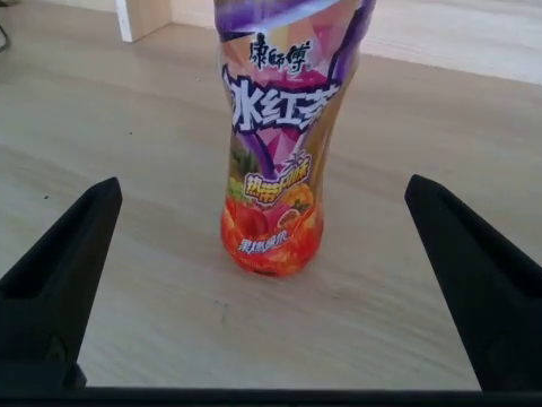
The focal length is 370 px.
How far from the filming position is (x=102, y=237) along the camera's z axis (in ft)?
0.331

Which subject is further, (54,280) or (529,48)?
(529,48)

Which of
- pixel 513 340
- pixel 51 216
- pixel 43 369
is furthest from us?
pixel 51 216

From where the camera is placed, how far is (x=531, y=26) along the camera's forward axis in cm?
41.4

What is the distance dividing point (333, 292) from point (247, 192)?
0.085 meters

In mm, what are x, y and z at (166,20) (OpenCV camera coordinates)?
(-166, -288, 573)

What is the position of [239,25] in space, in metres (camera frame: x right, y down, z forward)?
(-0.011, -0.062, 0.129)

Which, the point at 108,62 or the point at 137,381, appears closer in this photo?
the point at 137,381

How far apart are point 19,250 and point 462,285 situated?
255 mm

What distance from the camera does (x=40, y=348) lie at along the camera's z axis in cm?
6.8

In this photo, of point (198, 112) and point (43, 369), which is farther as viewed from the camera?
point (198, 112)

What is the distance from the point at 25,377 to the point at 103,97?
1.292 ft

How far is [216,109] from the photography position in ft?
1.271

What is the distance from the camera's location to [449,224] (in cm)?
10.2

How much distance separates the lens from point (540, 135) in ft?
1.222

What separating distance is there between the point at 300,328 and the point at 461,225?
131mm

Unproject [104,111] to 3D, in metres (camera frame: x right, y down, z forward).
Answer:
(-0.174, -0.096, 0.374)

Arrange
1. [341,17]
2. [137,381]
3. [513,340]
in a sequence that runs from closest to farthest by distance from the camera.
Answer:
1. [513,340]
2. [341,17]
3. [137,381]

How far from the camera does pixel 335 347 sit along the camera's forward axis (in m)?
0.203

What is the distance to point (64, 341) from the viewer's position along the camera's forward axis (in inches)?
3.06

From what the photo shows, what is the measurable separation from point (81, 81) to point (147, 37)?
0.151 m

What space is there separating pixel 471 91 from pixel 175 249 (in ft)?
1.245

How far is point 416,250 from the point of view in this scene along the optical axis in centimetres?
25.8
